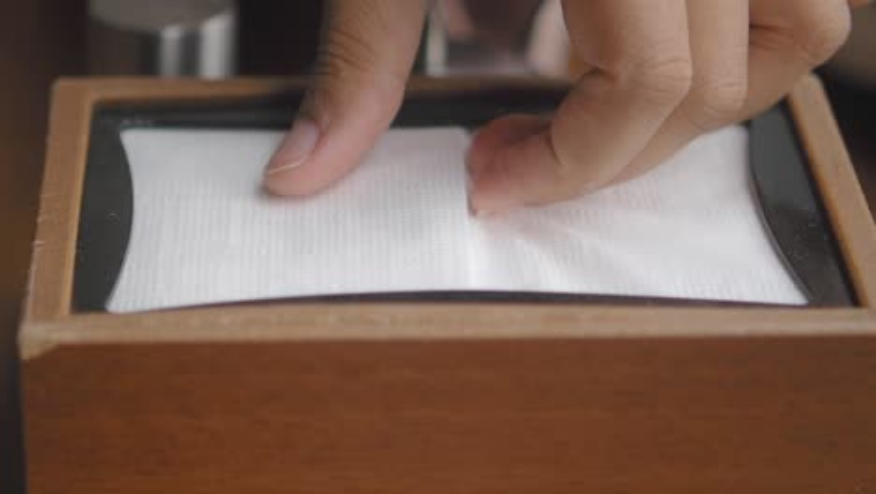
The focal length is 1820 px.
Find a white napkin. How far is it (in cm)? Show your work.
Position in the image: (433, 229)
Edge pixels: (135, 223), (764, 234)
Apparent size = sqrt((764 - 135)^2 + (234 - 223)^2) = 629 px
True size ≈ 13.6 cm
Distance = focal length * true size / apparent size = 1820 * 13.6 / 629 = 39.4 cm
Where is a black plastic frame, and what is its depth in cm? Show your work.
Position in the image: (467, 107)
Edge pixels: (85, 180), (820, 208)
Apparent size = sqrt((820 - 85)^2 + (208 - 180)^2) = 736 px
True size ≈ 16.4 cm
Distance = focal length * true size / apparent size = 1820 * 16.4 / 736 = 40.6 cm
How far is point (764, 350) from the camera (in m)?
0.366
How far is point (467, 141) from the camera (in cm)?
42.3
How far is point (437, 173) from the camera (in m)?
0.410
